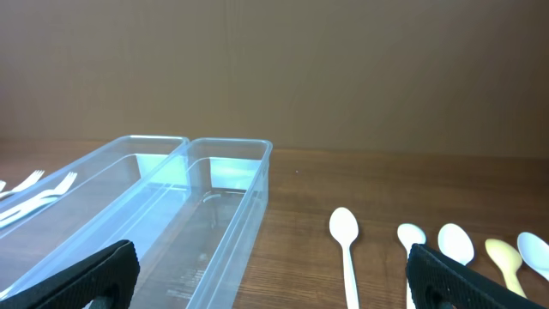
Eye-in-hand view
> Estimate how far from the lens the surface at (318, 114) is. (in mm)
About 594 millimetres from the camera.
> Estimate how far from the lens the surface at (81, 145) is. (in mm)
About 712 millimetres from the camera.
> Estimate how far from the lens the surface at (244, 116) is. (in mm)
About 628 millimetres from the camera.
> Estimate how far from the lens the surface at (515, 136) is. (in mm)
About 537 millimetres from the camera.
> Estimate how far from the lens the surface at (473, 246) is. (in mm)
About 344 millimetres from the camera.
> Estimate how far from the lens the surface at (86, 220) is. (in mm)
About 400 millimetres from the camera.
